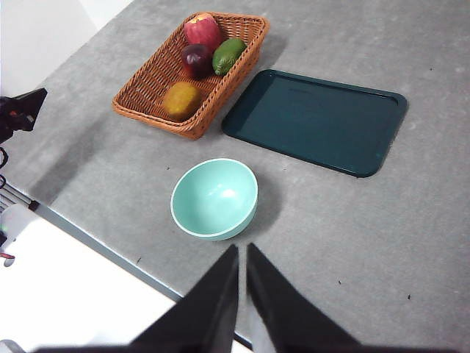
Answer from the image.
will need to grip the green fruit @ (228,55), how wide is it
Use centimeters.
4.3 centimetres

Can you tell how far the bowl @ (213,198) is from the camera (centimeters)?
48.3 centimetres

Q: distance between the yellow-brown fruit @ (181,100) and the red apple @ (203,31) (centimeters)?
16.3 centimetres

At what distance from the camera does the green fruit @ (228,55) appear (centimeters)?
59.3 centimetres

